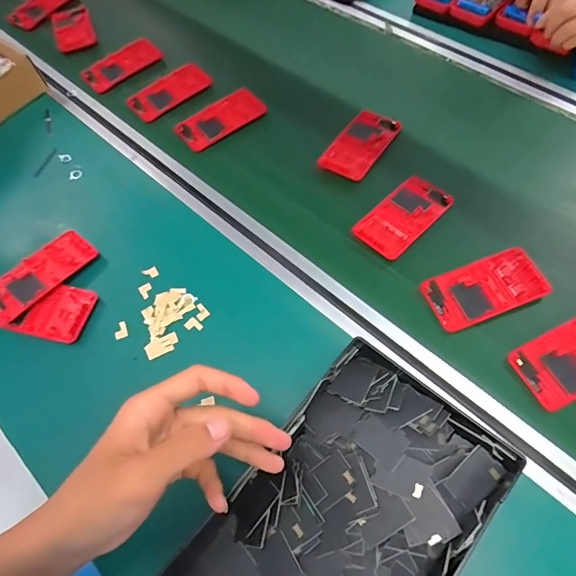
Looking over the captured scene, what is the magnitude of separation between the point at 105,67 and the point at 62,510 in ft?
2.122

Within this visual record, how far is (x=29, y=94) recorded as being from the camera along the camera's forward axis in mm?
641

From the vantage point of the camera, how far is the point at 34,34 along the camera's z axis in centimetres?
76.3

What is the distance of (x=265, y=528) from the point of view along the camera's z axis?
33.0 centimetres

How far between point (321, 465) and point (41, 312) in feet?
1.116

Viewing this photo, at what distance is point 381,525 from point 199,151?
491 mm

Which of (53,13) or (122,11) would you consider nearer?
(53,13)

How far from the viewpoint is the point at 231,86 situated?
64.5 cm

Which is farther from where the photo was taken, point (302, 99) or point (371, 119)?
point (302, 99)

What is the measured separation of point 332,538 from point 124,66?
2.290 feet

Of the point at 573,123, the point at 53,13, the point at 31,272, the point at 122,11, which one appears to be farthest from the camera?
the point at 122,11

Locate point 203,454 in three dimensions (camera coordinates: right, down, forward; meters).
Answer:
(-0.051, 0.102, 0.258)

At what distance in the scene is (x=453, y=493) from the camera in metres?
0.328

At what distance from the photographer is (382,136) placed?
562 mm

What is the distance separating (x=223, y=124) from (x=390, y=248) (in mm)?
294

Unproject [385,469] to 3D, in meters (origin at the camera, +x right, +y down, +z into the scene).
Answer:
(0.076, 0.142, 0.331)

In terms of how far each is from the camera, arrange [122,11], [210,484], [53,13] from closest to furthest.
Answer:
[210,484], [53,13], [122,11]

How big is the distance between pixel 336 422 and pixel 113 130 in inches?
19.59

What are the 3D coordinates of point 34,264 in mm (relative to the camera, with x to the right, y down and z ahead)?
(-289, -27, 482)

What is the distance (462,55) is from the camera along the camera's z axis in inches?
26.16

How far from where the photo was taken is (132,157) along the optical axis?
575mm

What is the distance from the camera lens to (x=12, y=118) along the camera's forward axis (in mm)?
631

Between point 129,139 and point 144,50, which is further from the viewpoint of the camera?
point 144,50
